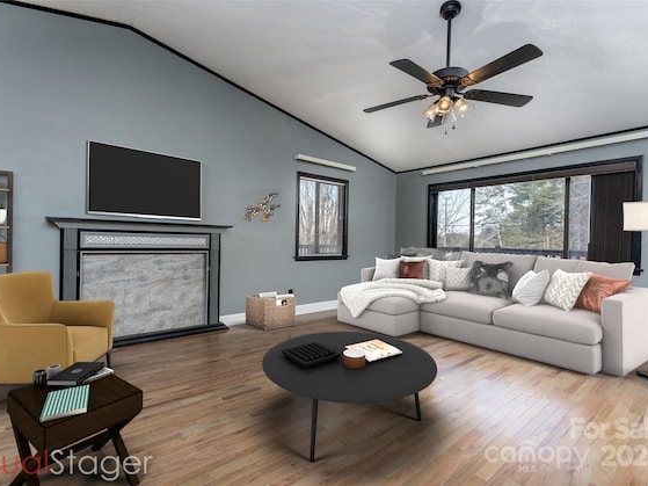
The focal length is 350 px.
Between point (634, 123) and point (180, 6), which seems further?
point (634, 123)

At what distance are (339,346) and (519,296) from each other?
2250 mm

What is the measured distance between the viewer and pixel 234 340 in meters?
3.78

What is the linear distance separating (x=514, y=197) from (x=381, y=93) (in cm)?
263

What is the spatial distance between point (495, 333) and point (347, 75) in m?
3.15

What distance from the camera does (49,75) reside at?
322 centimetres

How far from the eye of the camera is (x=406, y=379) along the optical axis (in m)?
1.95

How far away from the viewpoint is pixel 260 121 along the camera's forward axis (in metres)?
4.72

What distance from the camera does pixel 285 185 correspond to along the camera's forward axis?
5.00 metres

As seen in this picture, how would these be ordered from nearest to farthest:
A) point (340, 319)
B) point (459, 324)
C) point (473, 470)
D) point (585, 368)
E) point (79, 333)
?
point (473, 470), point (79, 333), point (585, 368), point (459, 324), point (340, 319)

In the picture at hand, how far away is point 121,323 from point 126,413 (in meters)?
2.39

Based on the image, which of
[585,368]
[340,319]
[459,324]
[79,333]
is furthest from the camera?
[340,319]

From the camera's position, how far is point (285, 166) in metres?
5.00

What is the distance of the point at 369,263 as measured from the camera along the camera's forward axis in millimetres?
6248

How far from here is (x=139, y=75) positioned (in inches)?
148

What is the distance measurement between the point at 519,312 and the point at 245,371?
262 centimetres

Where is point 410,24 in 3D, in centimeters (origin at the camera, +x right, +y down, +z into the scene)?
(74, -187, 298)

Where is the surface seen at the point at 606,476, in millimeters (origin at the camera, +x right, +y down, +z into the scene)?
(1361, 1121, 1689)

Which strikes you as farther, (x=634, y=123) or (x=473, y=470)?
(x=634, y=123)

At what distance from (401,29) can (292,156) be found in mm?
2396

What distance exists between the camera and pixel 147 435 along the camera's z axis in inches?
76.1

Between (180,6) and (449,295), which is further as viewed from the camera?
(449,295)

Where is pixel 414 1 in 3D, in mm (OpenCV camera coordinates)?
(705, -1884, 2714)
